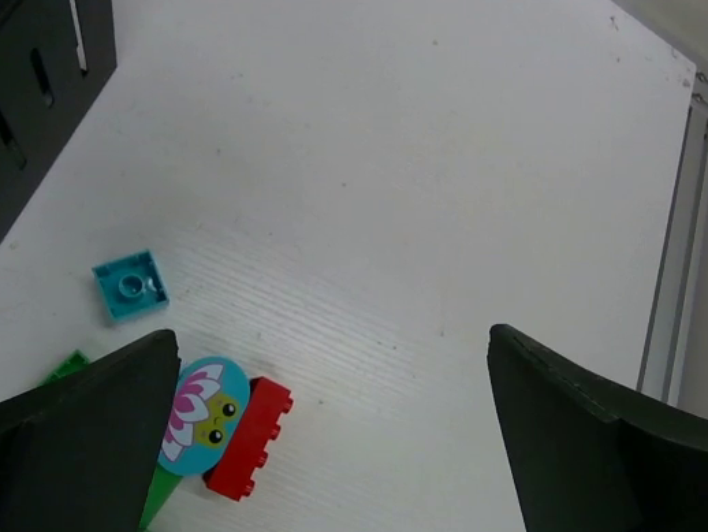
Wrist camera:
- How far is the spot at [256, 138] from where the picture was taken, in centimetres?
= 36.2
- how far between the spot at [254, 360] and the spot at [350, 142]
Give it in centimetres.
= 16.7
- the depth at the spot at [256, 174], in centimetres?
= 35.6
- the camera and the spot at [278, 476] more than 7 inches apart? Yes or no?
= Yes.
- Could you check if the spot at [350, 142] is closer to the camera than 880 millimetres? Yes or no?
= Yes.
